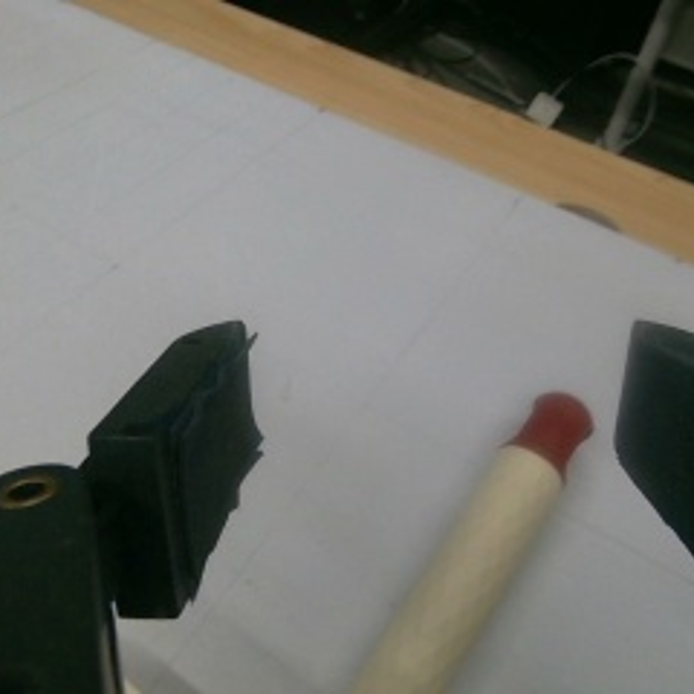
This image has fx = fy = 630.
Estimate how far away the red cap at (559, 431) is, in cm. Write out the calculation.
Real span ≈ 1.8 cm
Edge pixels: (531, 414), (580, 444)
Span in pixels = √((580 - 531)² + (444 - 414)²) = 57 px
Depth = focal length × real span / span in pixels = 630 × 1.8 / 57 = 19.9 cm
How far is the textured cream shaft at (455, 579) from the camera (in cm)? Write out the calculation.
Real span ≈ 2.0 cm
Edge pixels: (431, 564), (495, 604)
Span in pixels = √((495 - 431)² + (604 - 564)²) = 75 px
Depth = focal length × real span / span in pixels = 630 × 2.0 / 75 = 16.8 cm
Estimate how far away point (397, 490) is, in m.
0.207
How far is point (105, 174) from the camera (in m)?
0.292
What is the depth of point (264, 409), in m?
0.221
